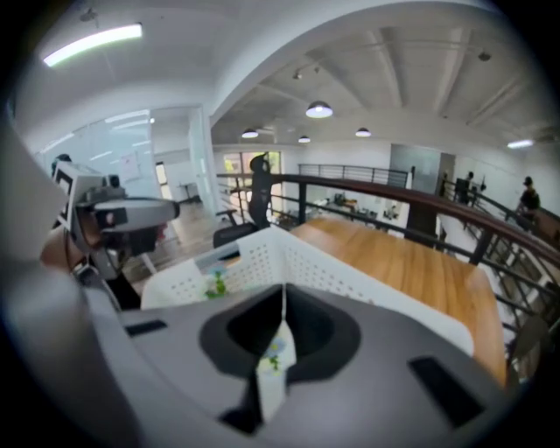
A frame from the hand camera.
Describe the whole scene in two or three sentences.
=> A grey and black gripper fills the bottom of the view, in front of a white basket with holes in its sides, which rests on a wooden surface. Behind it, dark railings run around an open upper level, with pendant lamps hanging from a white ceiling. Glass panels stand on the left, and people are visible farther away on the right.
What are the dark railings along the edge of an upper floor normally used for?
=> Stopping people from falling
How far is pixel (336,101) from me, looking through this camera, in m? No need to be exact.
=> 3.8 m
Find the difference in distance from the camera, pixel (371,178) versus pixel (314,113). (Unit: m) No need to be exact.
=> 3.3 m
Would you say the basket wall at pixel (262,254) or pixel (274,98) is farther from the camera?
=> Pixel (274,98)
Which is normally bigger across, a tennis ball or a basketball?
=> A basketball is bigger across than a tennis ball.
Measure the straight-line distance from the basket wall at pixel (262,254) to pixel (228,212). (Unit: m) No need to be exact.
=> 1.3 m
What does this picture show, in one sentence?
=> A wide-angle view past a grey gripper into a white plastic basket on a wooden surface, in a bright indoor space with railings.
